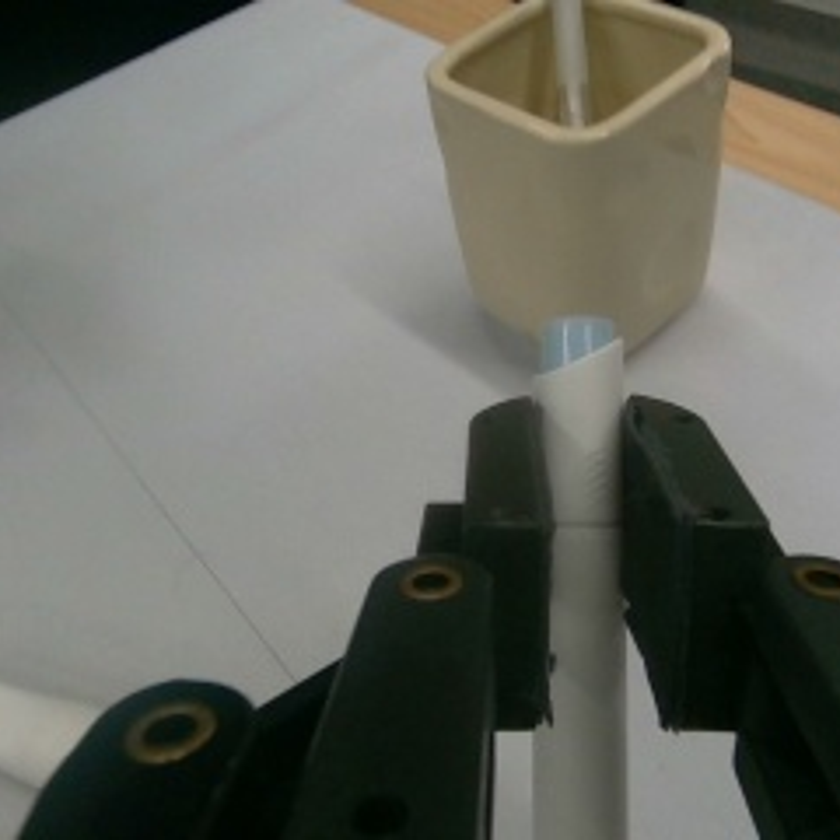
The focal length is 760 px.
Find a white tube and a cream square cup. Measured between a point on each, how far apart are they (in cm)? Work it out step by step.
White tube: pixel (12, 726), depth ~ 21.6 cm
Cream square cup: pixel (582, 201), depth ~ 23.1 cm
Gap in the image plane ~ 22.6 cm
Depth gap = 23.1 - 21.6 = 1.5 cm
Distance = sqrt(gap in the image plane**2 + depth gap**2) = sqrt(22.6**2 + 1.5**2) = 22.6 cm
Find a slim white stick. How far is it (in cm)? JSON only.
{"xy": [572, 96], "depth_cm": 28.1}
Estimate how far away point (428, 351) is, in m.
0.320
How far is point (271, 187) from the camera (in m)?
0.409
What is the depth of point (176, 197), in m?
0.413
